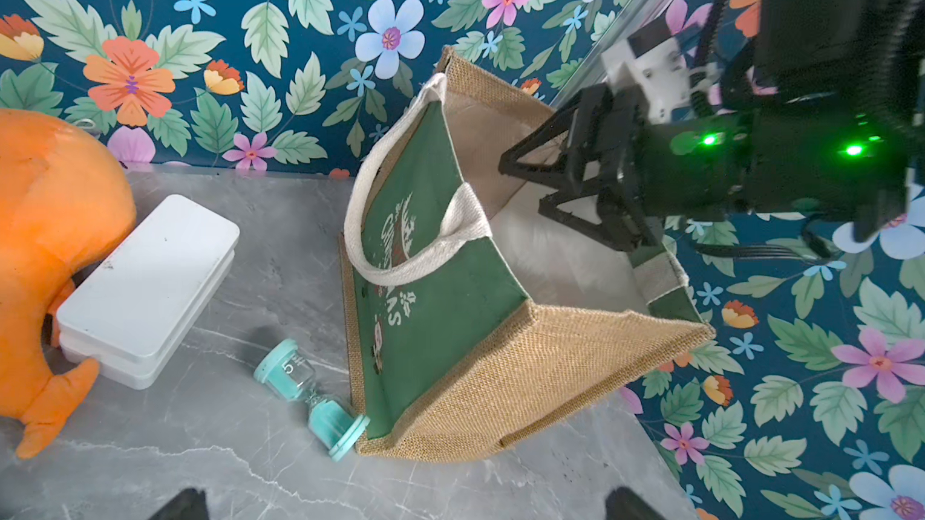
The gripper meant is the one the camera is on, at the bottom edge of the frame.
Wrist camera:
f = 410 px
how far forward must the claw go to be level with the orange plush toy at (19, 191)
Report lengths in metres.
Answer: 0.196
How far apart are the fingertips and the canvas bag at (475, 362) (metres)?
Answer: 0.168
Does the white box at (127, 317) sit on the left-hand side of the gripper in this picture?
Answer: yes
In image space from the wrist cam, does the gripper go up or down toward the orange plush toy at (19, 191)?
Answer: up
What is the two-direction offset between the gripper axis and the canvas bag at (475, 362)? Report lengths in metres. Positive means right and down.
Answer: 0.039, 0.074
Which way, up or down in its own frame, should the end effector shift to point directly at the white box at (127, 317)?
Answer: down
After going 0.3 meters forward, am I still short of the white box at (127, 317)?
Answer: no
